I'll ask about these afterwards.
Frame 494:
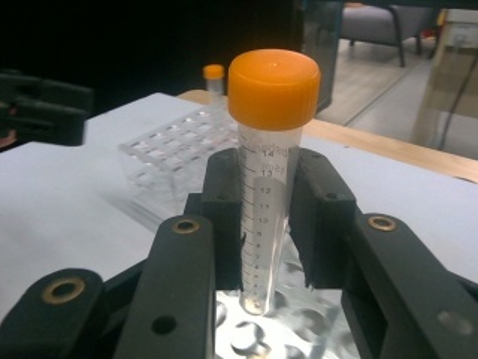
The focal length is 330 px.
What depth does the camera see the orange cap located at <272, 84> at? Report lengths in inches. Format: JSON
{"value_in": 2.5}
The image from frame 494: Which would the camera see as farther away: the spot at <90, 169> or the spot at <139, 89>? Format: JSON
{"value": "spot at <139, 89>"}
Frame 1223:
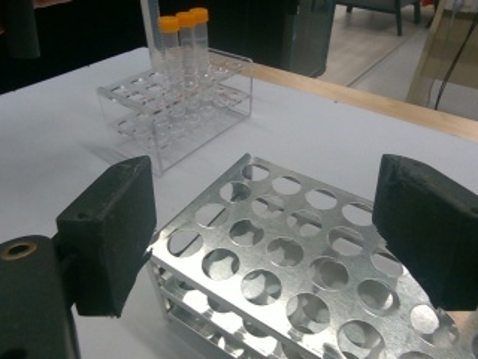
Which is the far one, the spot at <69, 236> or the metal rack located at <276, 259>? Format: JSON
{"value": "metal rack located at <276, 259>"}
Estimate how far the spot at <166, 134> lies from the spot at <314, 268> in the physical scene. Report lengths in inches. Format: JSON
{"value_in": 8.2}
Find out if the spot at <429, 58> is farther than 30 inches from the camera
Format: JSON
{"value": true}
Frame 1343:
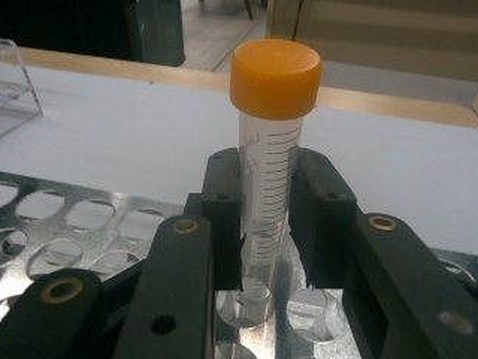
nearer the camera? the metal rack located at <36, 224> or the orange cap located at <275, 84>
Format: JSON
{"value": "orange cap"}
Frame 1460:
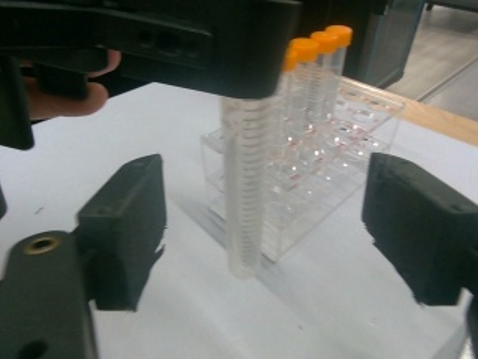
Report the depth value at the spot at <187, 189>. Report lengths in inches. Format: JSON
{"value_in": 11.8}
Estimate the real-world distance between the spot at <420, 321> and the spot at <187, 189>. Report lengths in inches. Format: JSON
{"value_in": 8.1}
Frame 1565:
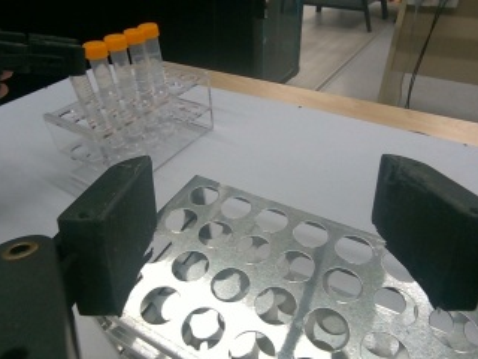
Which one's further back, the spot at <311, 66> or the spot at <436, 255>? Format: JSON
{"value": "spot at <311, 66>"}
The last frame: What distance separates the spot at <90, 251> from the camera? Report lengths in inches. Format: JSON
{"value_in": 2.8}
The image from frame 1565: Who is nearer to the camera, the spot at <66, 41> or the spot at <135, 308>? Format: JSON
{"value": "spot at <135, 308>"}
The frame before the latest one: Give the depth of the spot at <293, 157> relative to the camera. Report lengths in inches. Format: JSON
{"value_in": 8.6}
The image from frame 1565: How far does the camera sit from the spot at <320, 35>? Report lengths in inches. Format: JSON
{"value_in": 119.8}
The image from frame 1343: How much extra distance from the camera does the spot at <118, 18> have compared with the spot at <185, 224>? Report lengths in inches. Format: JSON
{"value_in": 50.6}
